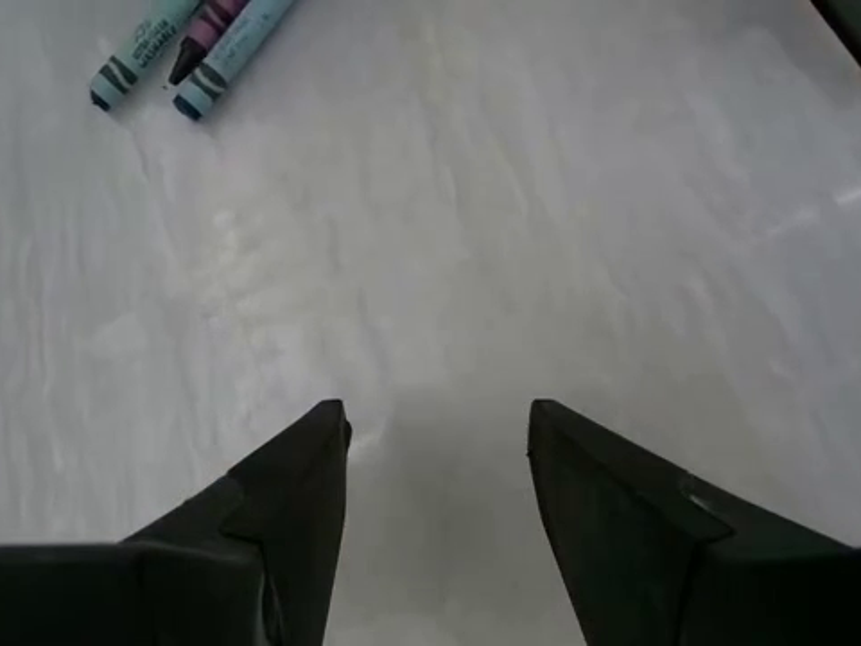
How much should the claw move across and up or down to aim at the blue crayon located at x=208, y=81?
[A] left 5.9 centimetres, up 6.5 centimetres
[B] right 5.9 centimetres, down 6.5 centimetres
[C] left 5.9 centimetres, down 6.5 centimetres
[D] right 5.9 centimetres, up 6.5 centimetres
[A] left 5.9 centimetres, up 6.5 centimetres
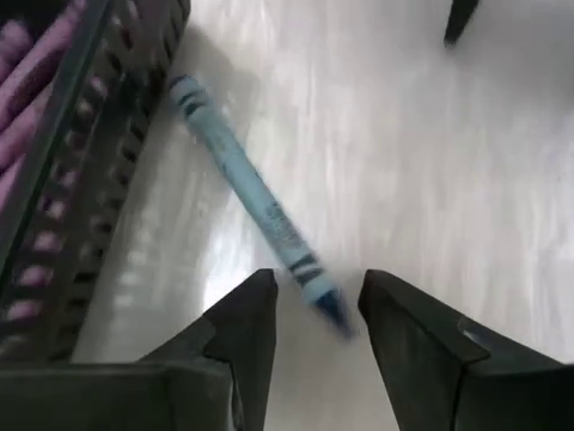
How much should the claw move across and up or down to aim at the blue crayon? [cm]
left 1.4 centimetres, up 1.6 centimetres
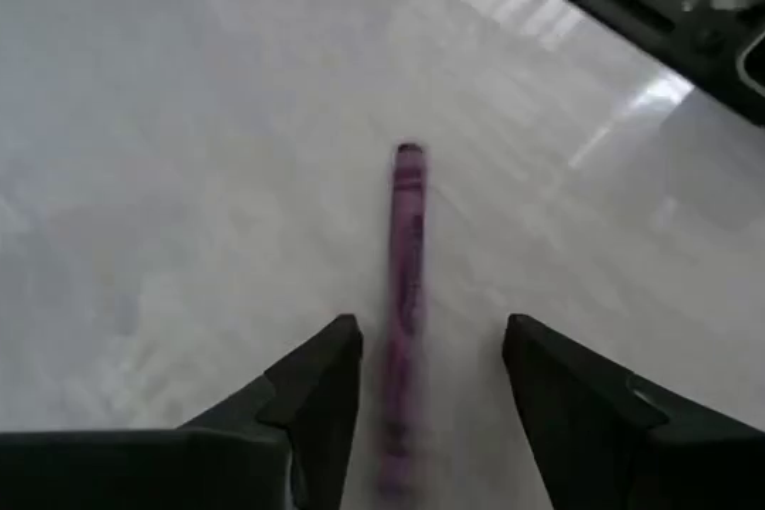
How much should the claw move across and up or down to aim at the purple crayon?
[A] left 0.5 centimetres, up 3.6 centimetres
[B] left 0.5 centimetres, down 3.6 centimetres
[A] left 0.5 centimetres, up 3.6 centimetres
